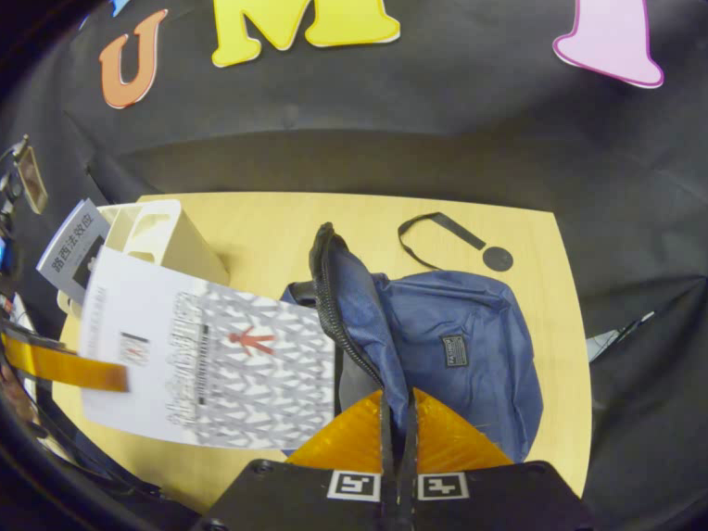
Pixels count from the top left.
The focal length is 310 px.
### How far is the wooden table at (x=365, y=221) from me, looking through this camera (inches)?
about 23.5 inches

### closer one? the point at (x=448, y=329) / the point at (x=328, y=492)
the point at (x=328, y=492)

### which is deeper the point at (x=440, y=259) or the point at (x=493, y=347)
the point at (x=440, y=259)

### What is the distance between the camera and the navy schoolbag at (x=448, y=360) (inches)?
about 13.7 inches

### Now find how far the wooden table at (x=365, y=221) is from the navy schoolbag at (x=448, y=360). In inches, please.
about 13.9 inches

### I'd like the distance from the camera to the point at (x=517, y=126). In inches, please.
about 15.6 inches

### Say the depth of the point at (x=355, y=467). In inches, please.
about 2.9 inches

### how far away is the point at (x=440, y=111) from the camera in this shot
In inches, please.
about 16.5 inches

